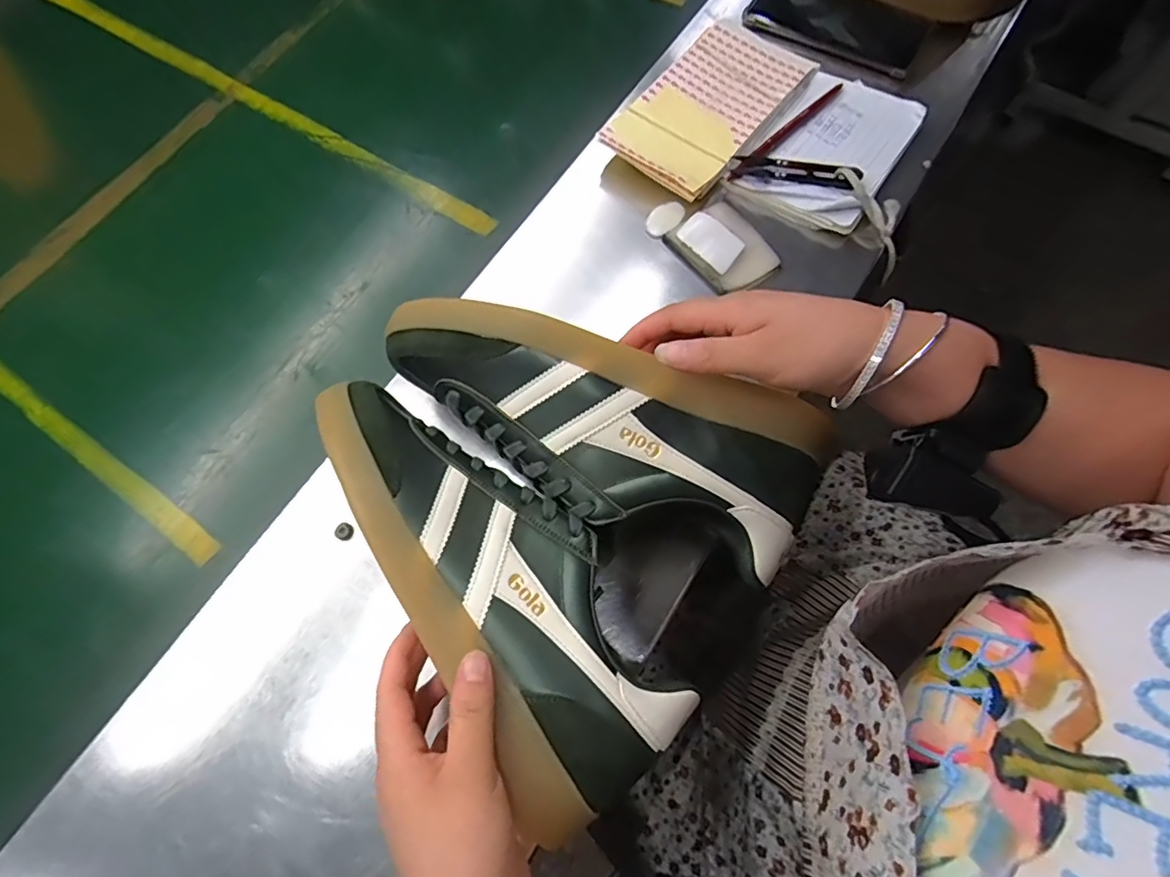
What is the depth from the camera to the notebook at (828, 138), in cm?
47.3
